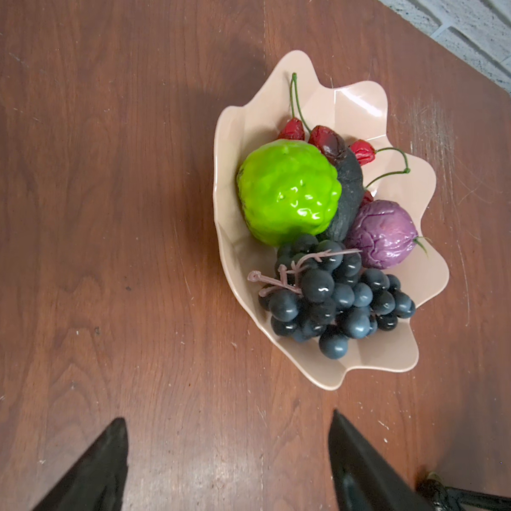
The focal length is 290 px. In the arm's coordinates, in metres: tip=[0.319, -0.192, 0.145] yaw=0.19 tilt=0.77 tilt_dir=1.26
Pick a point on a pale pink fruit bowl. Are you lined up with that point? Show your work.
Pale pink fruit bowl: pixel (383, 363)
Going straight down, the gripper lands at: (149, 371)
Offset right in the image ≈ 0.176 m
Offset up in the image ≈ 0.002 m
Image right, in the arm's axes = (cos(yaw), sin(yaw)) = (cos(0.19), sin(0.19)) = (0.982, 0.189)
Image up, in the arm's axes = (-sin(yaw), cos(yaw)) = (-0.189, 0.982)
Move = offset right × image right + offset up × image up = 0.176 × (0.982, 0.189) + 0.002 × (-0.189, 0.982) = (0.172, 0.035) m
Goal = tip + move = (0.319, -0.192) + (0.172, 0.035) = (0.491, -0.157) m
Length of the move = √(0.172² + 0.035²) = 0.176 m
Lined up (within 0.02 m)? 0.176 ≥ 0.02, so no
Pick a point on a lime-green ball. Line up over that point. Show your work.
Lime-green ball: pixel (289, 189)
Going straight down, the gripper lands at: (149, 371)
Offset right in the image ≈ 0.079 m
Offset up in the image ≈ 0.121 m
Image right, in the arm's axes = (cos(yaw), sin(yaw)) = (cos(0.19), sin(0.19)) = (0.982, 0.189)
Image up, in the arm's axes = (-sin(yaw), cos(yaw)) = (-0.189, 0.982)
Move = offset right × image right + offset up × image up = 0.079 × (0.982, 0.189) + 0.121 × (-0.189, 0.982) = (0.055, 0.134) m
Goal = tip + move = (0.319, -0.192) + (0.055, 0.134) = (0.374, -0.058) m
Length of the move = √(0.055² + 0.134²) = 0.145 m
Lined up already (within 0.02 m)? 0.145 ≥ 0.02, so no
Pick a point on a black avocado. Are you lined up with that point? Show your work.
Black avocado: pixel (348, 189)
Going straight down, the gripper lands at: (149, 371)
Offset right in the image ≈ 0.156 m
Offset up in the image ≈ 0.142 m
Image right, in the arm's axes = (cos(yaw), sin(yaw)) = (cos(0.19), sin(0.19)) = (0.982, 0.189)
Image up, in the arm's axes = (-sin(yaw), cos(yaw)) = (-0.189, 0.982)
Move = offset right × image right + offset up × image up = 0.156 × (0.982, 0.189) + 0.142 × (-0.189, 0.982) = (0.126, 0.169) m
Goal = tip + move = (0.319, -0.192) + (0.126, 0.169) = (0.445, -0.023) m
Length of the move = √(0.126² + 0.169²) = 0.211 m
Lined up (within 0.02 m)? 0.211 ≥ 0.02, so no
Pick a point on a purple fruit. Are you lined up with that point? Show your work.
Purple fruit: pixel (381, 233)
Going straight down, the gripper lands at: (149, 371)
Offset right in the image ≈ 0.183 m
Offset up in the image ≈ 0.106 m
Image right, in the arm's axes = (cos(yaw), sin(yaw)) = (cos(0.19), sin(0.19)) = (0.982, 0.189)
Image up, in the arm's axes = (-sin(yaw), cos(yaw)) = (-0.189, 0.982)
Move = offset right × image right + offset up × image up = 0.183 × (0.982, 0.189) + 0.106 × (-0.189, 0.982) = (0.160, 0.139) m
Goal = tip + move = (0.319, -0.192) + (0.160, 0.139) = (0.479, -0.053) m
Length of the move = √(0.160² + 0.139²) = 0.212 m
Lined up (within 0.02 m)? 0.212 ≥ 0.02, so no
